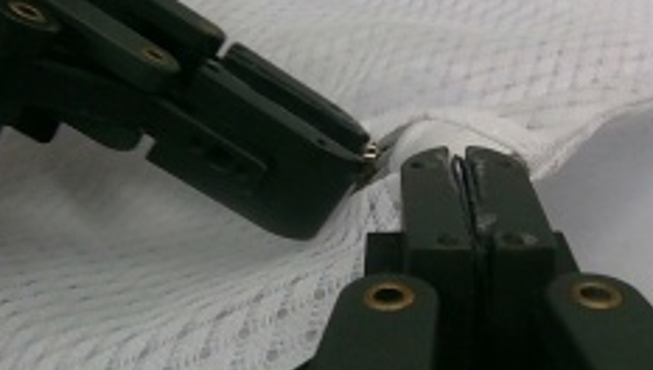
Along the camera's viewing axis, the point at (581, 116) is 16.3 cm out.
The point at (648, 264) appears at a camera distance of 14.7 cm.
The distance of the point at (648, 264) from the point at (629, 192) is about 2.5 cm.
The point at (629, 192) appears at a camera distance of 16.3 cm.
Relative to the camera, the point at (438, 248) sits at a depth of 7.8 cm.
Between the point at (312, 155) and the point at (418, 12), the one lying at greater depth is the point at (418, 12).
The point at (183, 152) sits 13.3 cm from the camera.
